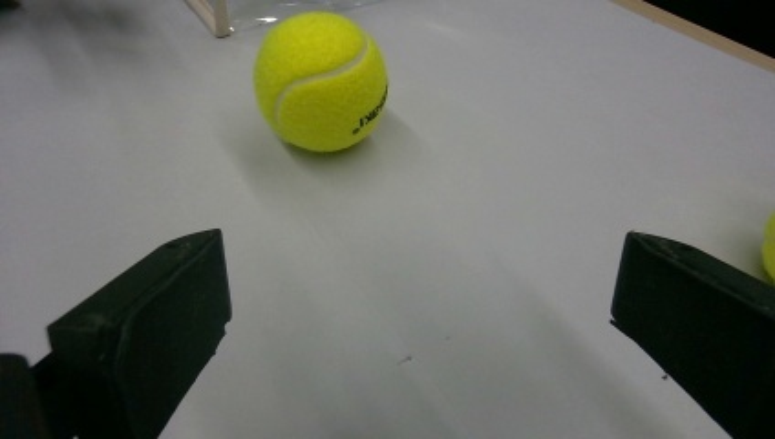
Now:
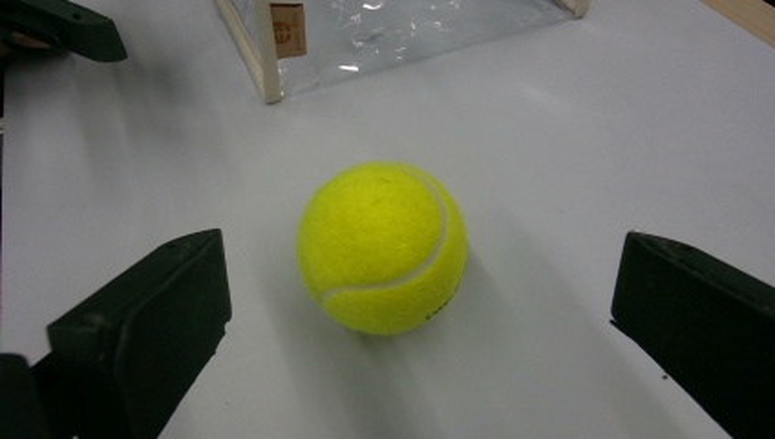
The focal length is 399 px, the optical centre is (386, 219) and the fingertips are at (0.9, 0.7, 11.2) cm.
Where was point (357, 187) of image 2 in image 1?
[298, 18]
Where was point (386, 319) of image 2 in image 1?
[328, 109]
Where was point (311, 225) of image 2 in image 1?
[265, 48]
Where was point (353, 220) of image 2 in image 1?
[296, 32]
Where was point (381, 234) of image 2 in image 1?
[317, 37]
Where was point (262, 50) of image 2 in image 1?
out of view
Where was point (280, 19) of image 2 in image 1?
out of view
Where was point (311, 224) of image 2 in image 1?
[265, 47]
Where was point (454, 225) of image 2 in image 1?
[373, 46]
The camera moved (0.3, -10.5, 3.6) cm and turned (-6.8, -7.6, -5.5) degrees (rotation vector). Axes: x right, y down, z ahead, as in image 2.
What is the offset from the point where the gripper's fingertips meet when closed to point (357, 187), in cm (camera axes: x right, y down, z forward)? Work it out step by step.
In image 1: (298, 18)
Lens distortion: small
With the camera's turn undone = (298, 18) rotated by (6.8, 7.6, 5.5) degrees = (371, -47)
Disparity in y = -47 − 187 = -234 px
Pixels from centre = -47 − 219 = -266 px
Depth = (focal length × move down − pixels from centre × move ahead) ÷ disparity = (399 × (-10.5) − (-266) × 3.6) ÷ (-234) = (-4189.5 − (-957.6)) ÷ (-234) = -3231.9 ÷ (-234) = 13.8 cm
Right of the camera = (x − centre x) × depth ÷ focal length = (357 − 386) × 13.8 ÷ 399 = -1.0 cm
Down from the camera = (y − centre y) × depth ÷ focal length = (187 − 219) × 13.8 ÷ 399 = -1.1 cm
From the fingertips = (right, down, depth) − fingertips = (-1.0, -1.1, 13.8) − (0.9, 0.7, 11.2) = (-1.9, -1.8, 2.6) cm
Would closing now pinch that exact spot? no
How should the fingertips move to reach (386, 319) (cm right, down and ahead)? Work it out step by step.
In image 1: (328, 109)
Lens distortion: small
With the camera's turn undone = (328, 109) rotated by (6.8, 7.6, 5.5) degrees = (393, 55)
Disparity in y = 55 − 319 = -264 px
Pixels from centre = 55 − 219 = -164 px
Depth = (focal length × move down − pixels from centre × move ahead) ÷ disparity = (399 × (-10.5) − (-164) × 3.6) ÷ (-264) = (-4189.5 − (-590.4)) ÷ (-264) = -3599.1 ÷ (-264) = 13.6 cm
Right of the camera = (x − centre x) × depth ÷ focal length = (386 − 386) × 13.6 ÷ 399 = 0.0 cm
Down from the camera = (y − centre y) × depth ÷ focal length = (319 − 219) × 13.6 ÷ 399 = 3.4 cm
From the fingertips = (right, down, depth) − fingertips = (0.0, 3.4, 13.6) − (0.9, 0.7, 11.2) = (-0.9, 2.7, 2.4) cm
Would closing now pinch that exact spot? no
